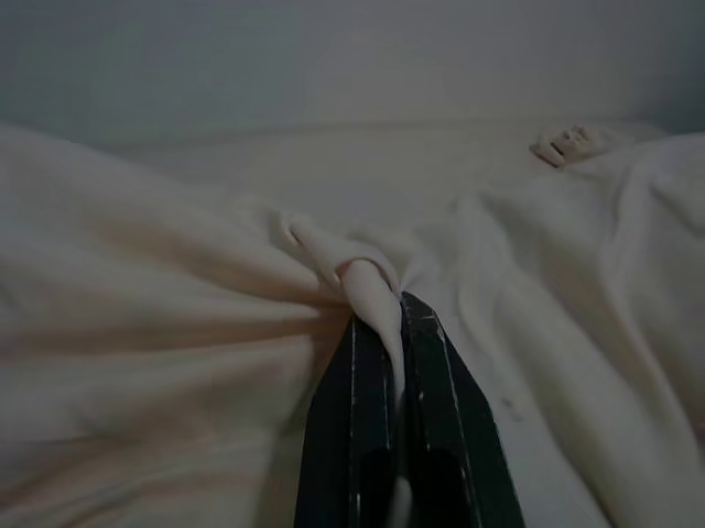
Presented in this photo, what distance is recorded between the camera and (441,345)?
0.271 feet

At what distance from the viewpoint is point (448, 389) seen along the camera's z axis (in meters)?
0.075

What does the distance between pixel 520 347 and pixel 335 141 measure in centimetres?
85.1

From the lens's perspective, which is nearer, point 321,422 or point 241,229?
point 321,422

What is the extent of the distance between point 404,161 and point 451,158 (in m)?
0.094

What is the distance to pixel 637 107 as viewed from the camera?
3.285 ft

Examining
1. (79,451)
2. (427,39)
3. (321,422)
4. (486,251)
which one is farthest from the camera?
(427,39)

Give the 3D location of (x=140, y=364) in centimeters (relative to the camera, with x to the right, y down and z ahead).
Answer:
(-5.0, 2.4, 10.5)

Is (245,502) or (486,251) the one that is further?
(486,251)

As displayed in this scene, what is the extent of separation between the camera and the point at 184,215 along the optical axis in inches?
4.65

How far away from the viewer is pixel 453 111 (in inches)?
36.51

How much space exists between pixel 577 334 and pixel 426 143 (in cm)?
84.7

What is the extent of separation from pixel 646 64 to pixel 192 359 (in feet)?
3.589

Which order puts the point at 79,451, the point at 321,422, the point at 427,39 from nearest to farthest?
the point at 321,422 < the point at 79,451 < the point at 427,39

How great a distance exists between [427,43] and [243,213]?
0.814 metres

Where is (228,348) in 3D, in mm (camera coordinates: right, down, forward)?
(-31, 21, 110)

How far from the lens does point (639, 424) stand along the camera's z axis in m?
0.095

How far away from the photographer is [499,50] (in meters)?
0.839

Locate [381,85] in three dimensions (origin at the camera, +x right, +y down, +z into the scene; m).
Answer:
(0.052, -0.343, 0.870)

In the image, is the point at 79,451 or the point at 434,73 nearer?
the point at 79,451

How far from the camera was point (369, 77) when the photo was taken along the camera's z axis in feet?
2.815

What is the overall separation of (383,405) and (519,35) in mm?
916

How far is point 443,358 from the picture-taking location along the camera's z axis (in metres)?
0.080
